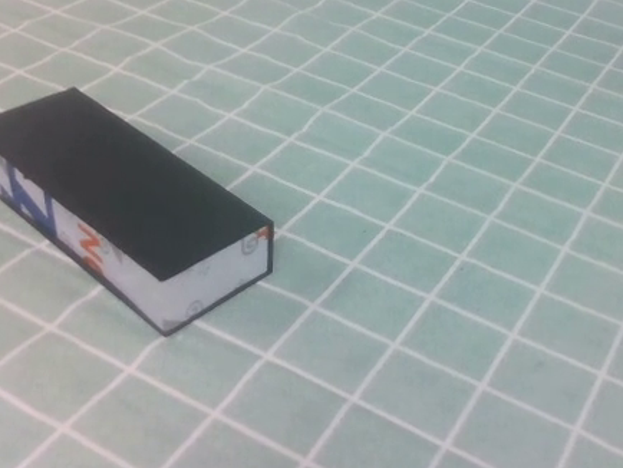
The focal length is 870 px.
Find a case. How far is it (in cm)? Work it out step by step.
Position in the image: (119, 204)
Edge pixels: (73, 259), (166, 149)
Apparent size = √((166 − 73)² + (259 − 149)²) = 144 px
Actual size ≈ 7.3 cm
Distance from the camera = focal length × actual size ÷ apparent size = 870 × 7.3 ÷ 144 = 44.1 cm
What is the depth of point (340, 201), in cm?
52.3
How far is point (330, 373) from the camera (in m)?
0.419
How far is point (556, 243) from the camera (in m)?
0.519
